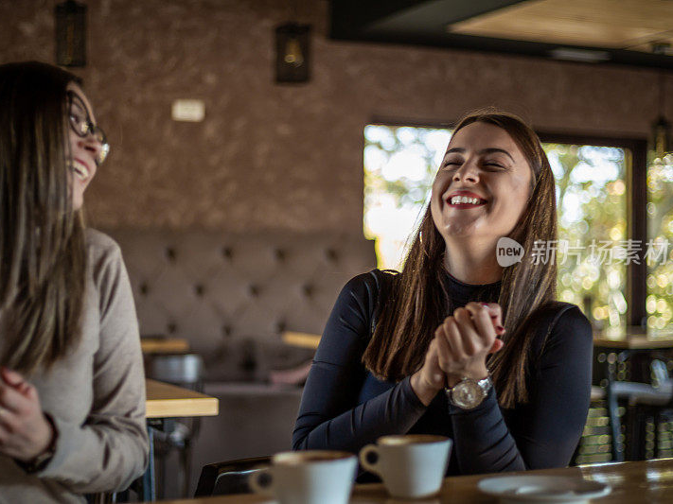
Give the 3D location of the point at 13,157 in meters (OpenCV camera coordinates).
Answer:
(-0.44, -0.13, 1.17)

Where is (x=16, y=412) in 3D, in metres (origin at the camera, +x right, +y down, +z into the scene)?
(-0.36, 0.18, 0.97)

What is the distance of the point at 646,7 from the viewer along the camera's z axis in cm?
469

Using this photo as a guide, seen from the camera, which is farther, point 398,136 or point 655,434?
point 398,136

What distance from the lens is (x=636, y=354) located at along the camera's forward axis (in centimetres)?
597

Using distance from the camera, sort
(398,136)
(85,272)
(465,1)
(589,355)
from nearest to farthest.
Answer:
(85,272), (589,355), (465,1), (398,136)

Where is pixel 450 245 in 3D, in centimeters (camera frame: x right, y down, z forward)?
(21, -1, 161)

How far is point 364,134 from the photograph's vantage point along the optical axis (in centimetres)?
561

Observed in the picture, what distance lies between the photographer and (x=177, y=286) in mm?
4998

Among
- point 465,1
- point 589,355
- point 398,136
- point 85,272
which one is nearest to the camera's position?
point 85,272

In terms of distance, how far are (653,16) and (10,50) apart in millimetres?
3615

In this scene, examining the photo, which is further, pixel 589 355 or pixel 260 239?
pixel 260 239

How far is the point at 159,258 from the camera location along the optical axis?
16.3 ft

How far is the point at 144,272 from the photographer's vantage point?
16.1 feet

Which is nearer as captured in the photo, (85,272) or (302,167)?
(85,272)

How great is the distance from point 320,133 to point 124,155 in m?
1.23

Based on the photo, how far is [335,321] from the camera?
1.62m

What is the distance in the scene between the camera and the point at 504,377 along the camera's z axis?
151cm

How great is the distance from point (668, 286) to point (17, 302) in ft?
20.0

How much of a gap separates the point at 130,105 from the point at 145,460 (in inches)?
160

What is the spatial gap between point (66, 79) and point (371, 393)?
736 mm

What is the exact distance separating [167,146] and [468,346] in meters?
4.19

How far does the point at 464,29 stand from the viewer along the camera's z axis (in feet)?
17.2
